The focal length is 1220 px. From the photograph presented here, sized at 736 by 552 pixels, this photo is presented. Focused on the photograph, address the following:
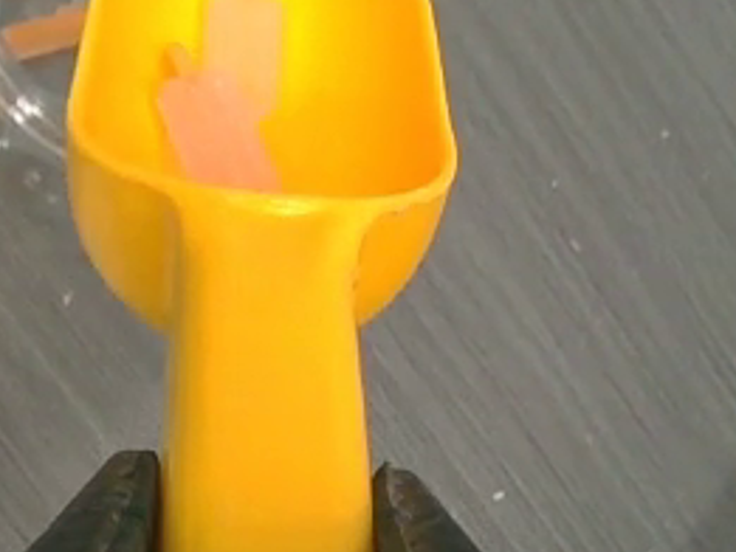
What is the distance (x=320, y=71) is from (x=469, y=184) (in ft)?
0.61

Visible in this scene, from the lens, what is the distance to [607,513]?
0.40m

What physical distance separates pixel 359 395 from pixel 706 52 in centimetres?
36.7

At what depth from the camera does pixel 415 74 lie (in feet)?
0.68

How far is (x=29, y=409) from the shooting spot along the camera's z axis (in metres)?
0.31

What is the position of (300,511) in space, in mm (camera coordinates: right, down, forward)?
(-7, 24, 123)

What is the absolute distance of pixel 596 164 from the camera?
0.43 metres

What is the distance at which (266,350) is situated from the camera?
13.9cm

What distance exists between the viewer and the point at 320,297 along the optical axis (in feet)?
0.48

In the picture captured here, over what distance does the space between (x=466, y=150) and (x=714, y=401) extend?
12.8 cm

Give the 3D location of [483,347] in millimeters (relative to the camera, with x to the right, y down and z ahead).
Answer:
(35, 23, 386)

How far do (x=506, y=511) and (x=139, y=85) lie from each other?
219mm

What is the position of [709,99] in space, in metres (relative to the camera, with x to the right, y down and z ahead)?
(0.125, -0.065, 0.465)

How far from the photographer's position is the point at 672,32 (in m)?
0.46

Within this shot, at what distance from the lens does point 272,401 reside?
5.26 inches

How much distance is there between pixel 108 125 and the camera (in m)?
0.19
